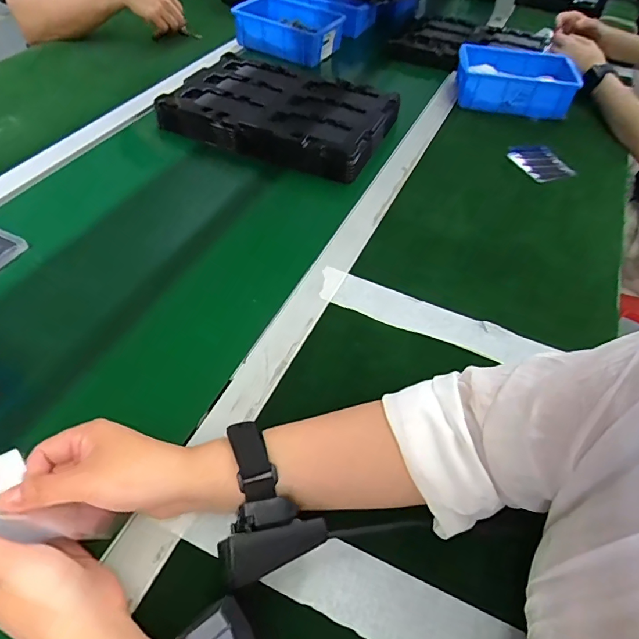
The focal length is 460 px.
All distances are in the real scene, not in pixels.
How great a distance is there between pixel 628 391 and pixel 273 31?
1.00 meters

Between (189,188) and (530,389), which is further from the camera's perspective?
(189,188)

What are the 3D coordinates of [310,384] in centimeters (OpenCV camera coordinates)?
(-0.9, 6.4, 45.3)

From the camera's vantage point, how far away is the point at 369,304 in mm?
526

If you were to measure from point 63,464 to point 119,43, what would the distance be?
39.40 inches

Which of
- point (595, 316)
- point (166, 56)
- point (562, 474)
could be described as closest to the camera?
point (562, 474)

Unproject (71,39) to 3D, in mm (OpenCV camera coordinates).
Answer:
(-521, -587, 971)

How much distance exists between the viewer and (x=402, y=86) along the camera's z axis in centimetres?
121.1

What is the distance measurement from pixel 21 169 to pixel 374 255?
0.50 meters

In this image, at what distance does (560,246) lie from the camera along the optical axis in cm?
64.6

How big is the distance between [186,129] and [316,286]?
38.8 cm

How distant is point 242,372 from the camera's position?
0.46m

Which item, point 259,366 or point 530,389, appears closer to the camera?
point 530,389

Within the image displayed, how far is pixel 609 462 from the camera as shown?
0.27 meters

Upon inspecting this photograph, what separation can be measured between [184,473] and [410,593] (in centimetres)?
18.8

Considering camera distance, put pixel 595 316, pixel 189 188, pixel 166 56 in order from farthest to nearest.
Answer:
pixel 166 56 → pixel 189 188 → pixel 595 316

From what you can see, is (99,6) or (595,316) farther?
(99,6)

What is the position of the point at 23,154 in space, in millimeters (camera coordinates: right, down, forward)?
(-460, -256, 720)

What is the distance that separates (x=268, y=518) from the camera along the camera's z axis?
0.31 meters

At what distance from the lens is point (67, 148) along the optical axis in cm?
69.5

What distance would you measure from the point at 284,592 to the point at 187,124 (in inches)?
26.32

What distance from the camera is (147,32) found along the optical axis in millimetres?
992

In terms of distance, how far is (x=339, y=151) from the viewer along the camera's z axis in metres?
0.66
